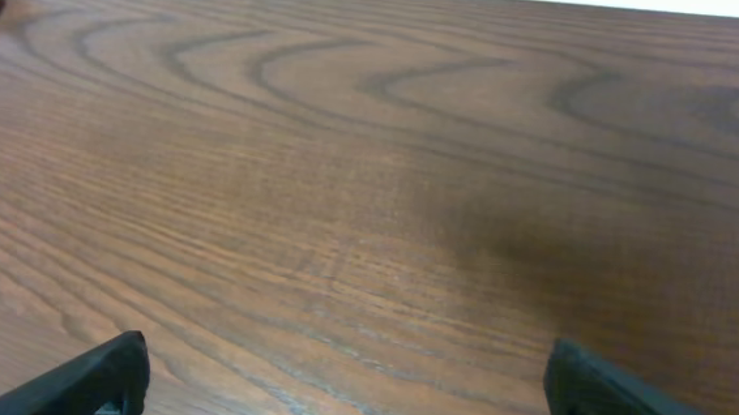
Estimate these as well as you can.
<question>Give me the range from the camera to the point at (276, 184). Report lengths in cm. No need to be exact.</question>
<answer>Its depth is about 31 centimetres.</answer>
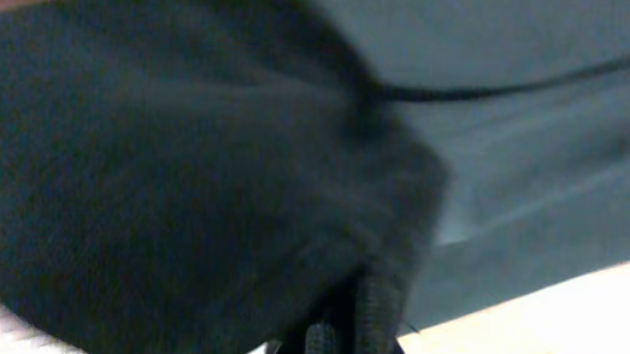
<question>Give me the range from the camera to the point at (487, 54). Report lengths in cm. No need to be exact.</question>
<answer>Its depth is about 20 centimetres.</answer>
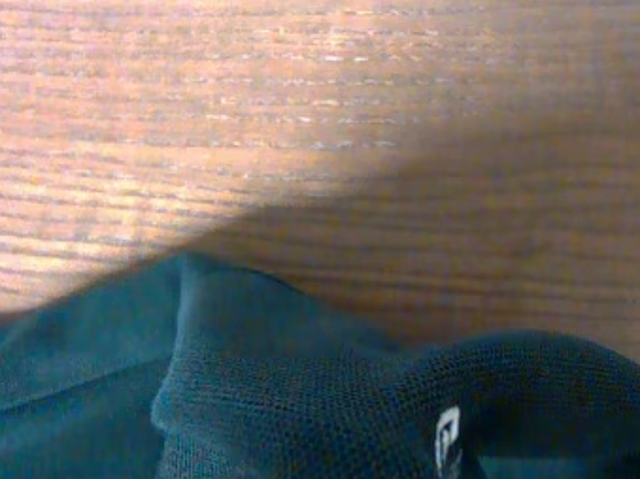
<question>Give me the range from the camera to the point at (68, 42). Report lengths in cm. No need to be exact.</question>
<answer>Its depth is about 26 centimetres.</answer>
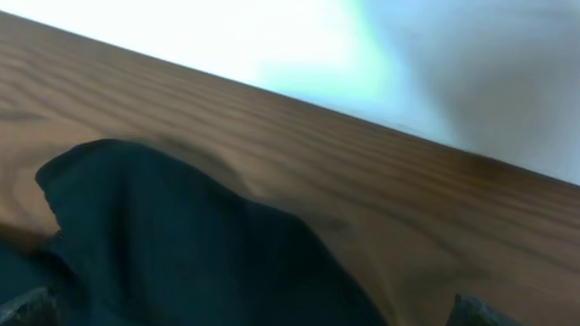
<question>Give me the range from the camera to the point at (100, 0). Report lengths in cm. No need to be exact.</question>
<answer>Its depth is about 22 centimetres.</answer>
